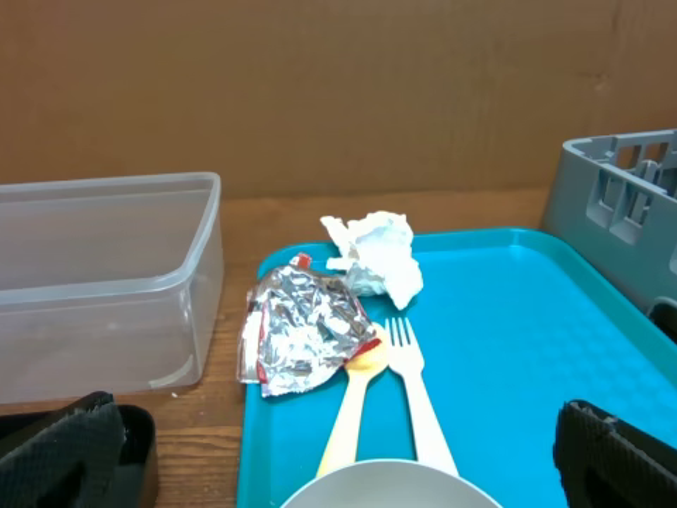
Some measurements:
The arm's lateral step to align the jaws with the crinkled silver-and-red foil wrapper is 22 mm left.
The white napkin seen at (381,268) sits 280 mm from the gripper's fingertips.
The axial distance from the jaws to the crinkled silver-and-red foil wrapper is 190 mm.
